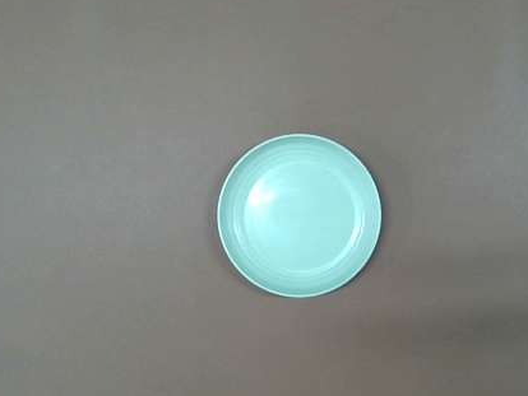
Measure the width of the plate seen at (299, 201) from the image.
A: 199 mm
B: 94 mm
A
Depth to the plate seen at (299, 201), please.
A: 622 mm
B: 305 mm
A
